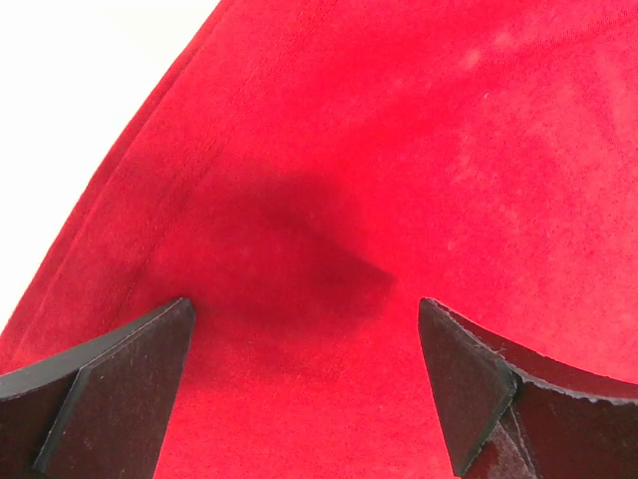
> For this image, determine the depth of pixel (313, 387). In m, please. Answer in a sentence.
Pixel (313, 387) appears at a camera distance of 0.164 m.
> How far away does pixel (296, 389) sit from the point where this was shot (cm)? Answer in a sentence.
From the lens, pixel (296, 389) is about 16.3 cm away.
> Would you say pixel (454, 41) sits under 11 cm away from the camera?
nope
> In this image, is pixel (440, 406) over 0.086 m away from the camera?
yep
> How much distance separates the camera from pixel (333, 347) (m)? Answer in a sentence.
Along the camera's viewing axis, pixel (333, 347) is 0.160 m out.
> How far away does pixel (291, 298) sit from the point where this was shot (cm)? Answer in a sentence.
The distance between the lens and pixel (291, 298) is 15.2 cm.
